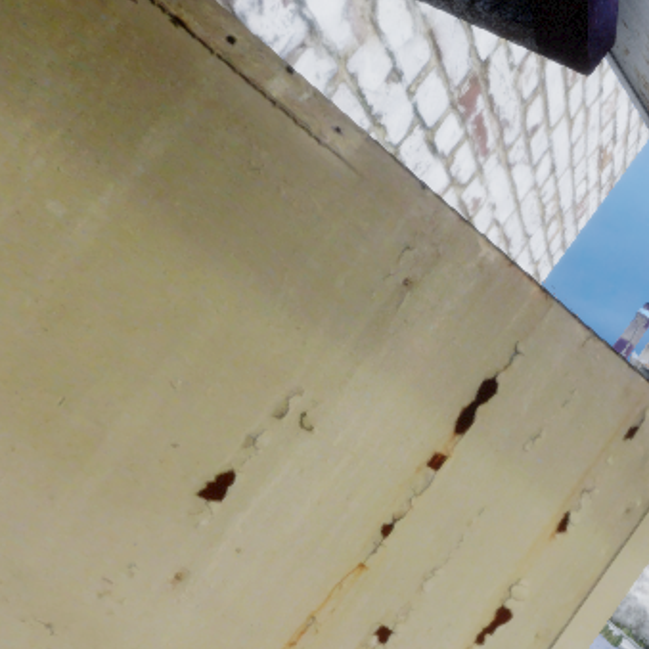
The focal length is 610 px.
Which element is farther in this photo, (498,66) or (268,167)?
(498,66)

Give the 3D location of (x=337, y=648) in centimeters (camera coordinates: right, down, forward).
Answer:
(5, 96, 186)

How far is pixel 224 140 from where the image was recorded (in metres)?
1.59

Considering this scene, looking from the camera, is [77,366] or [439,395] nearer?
[77,366]

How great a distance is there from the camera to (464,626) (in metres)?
1.90

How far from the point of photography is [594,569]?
1.94m

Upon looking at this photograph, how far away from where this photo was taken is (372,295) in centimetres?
170

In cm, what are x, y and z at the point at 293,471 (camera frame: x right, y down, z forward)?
(-7, 41, 175)

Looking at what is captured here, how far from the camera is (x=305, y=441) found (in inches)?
68.6

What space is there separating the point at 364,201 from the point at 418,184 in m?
0.16

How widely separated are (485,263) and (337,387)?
55cm

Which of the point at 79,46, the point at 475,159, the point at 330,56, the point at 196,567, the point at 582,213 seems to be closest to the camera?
the point at 79,46

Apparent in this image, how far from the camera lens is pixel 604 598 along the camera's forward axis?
1961mm

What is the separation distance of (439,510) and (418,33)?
7.51 ft

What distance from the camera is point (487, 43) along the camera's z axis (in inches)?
134

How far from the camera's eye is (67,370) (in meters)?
1.64

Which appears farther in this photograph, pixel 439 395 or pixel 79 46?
pixel 439 395

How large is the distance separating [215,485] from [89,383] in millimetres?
419

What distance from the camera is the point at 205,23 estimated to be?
5.07ft

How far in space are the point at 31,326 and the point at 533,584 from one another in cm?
163

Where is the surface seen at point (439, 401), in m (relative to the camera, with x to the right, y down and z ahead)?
(0.35, 0.22, 1.78)

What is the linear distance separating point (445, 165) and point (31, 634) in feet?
10.5

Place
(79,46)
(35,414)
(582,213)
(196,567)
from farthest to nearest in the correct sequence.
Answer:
(582,213), (196,567), (35,414), (79,46)
